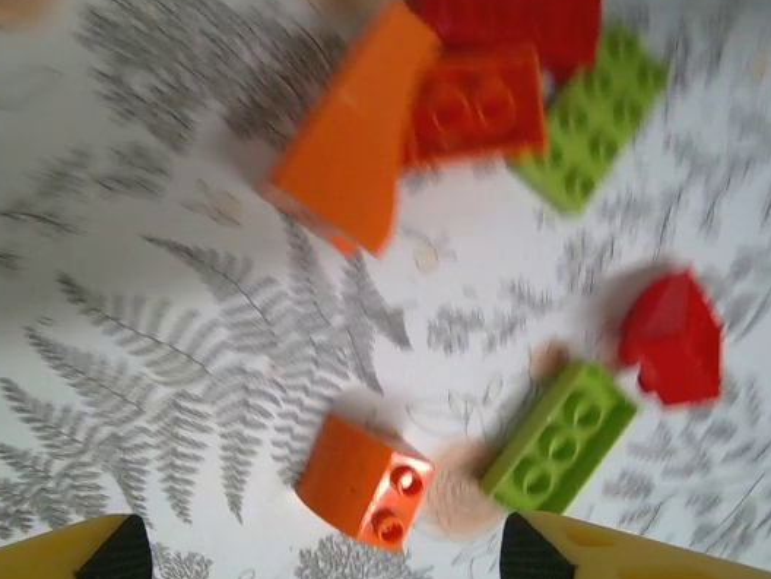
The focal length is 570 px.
Approach-axis distance from fingertips to the green brick located at (558, 436), please. Tell me briefly. Something like 0.104 meters.
How far from the tips of my gripper is the small orange brick located at (368, 481)? Tell me briefly. 0.090 meters from the fingertips.
Does aligning the hand with the green brick located at (558, 436) involve moving right? yes
